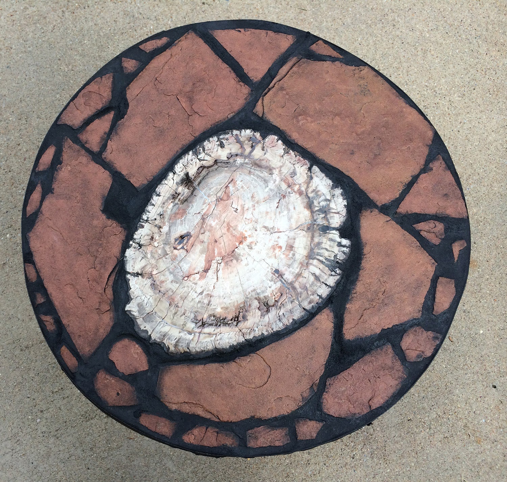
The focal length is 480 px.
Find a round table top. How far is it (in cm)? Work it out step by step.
Location: (244, 240)
Edge pixels: (31, 176), (457, 303)
Size in pixels = √((457 - 31)² + (303 - 176)²) = 445 px
True size ≈ 54.6 cm
Depth = focal length · true size / size in pixels = 480 · 54.6 / 445 = 58.9 cm
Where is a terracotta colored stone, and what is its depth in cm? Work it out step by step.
Location: (78, 247)
Edge pixels: (69, 141), (85, 355)
Size in pixels = √((85 - 69)² + (355 - 141)²) = 215 px
True size ≈ 26.2 cm
Depth = focal length · true size / size in pixels = 480 · 26.2 / 215 = 58.5 cm
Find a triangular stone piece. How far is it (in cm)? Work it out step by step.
Location: (254, 48)
Edge pixels: (213, 35), (282, 52)
Size in pixels = √((282 - 213)² + (52 - 35)²) = 71 px
True size ≈ 9.0 cm
Depth = focal length · true size / size in pixels = 480 · 9.0 / 71 = 60.8 cm
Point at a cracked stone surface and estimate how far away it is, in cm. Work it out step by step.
Location: (234, 245)
Edge pixels: (141, 329), (318, 168)
Size in pixels = √((318 - 141)² + (329 - 168)²) = 239 px
True size ≈ 29.4 cm
Depth = focal length · true size / size in pixels = 480 · 29.4 / 239 = 59.0 cm
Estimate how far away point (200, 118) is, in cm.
58.9
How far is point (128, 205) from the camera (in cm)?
58.1
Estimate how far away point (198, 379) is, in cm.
57.3
